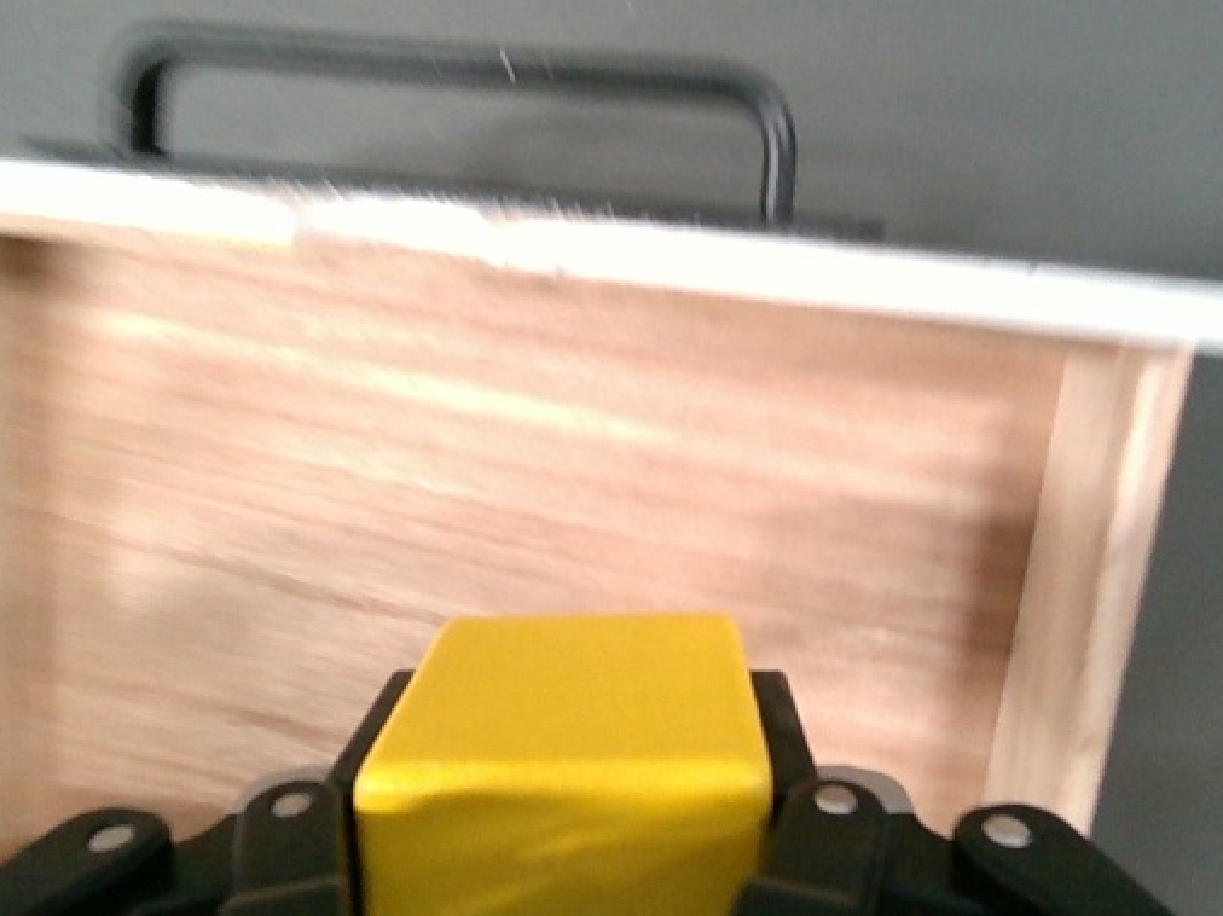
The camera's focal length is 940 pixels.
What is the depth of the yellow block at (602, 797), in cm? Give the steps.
True size ≈ 4.9 cm
Opposite edges: (354, 797), (769, 797)
Size in the image = 769 − 354 = 415 px
Distance from the camera = focal length × true size / size in the image = 940 × 4.9 / 415 = 11.1 cm
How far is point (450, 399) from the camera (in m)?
0.27
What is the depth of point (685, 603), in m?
0.28
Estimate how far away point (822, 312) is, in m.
0.25
